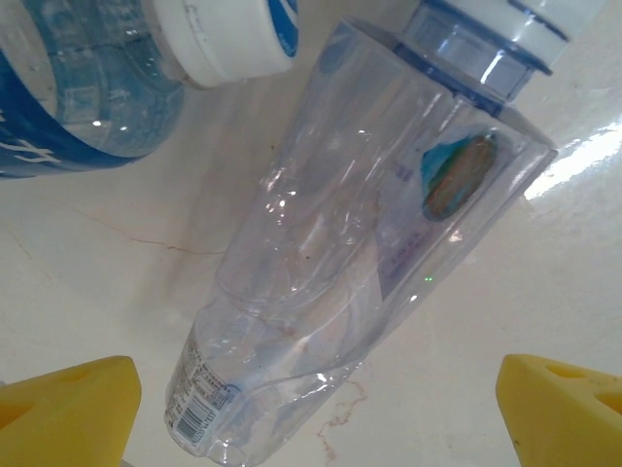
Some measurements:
Given pixel (118,238) and pixel (292,116), the farther one from the lens is pixel (118,238).
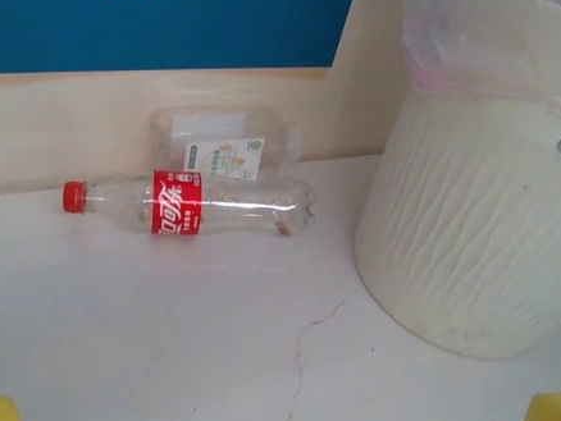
Given pixel (167,236) and pixel (50,44), the farther one from the lens is pixel (167,236).
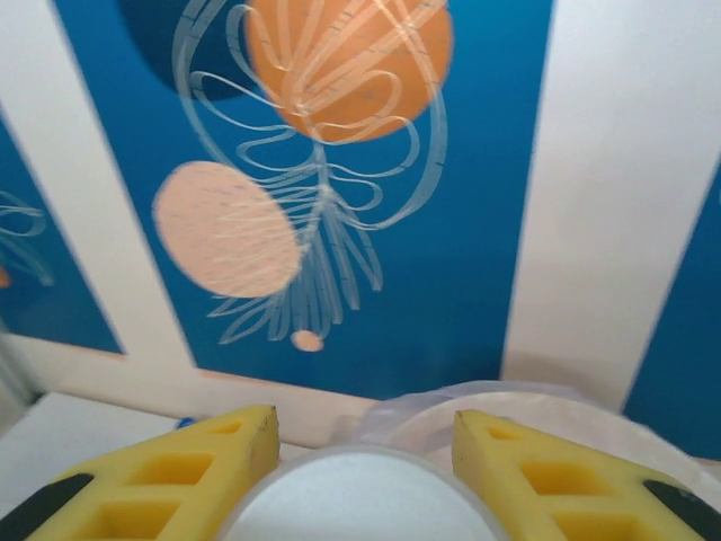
Given pixel (347,166) and pixel (198,401), the farther one from the lens is pixel (198,401).
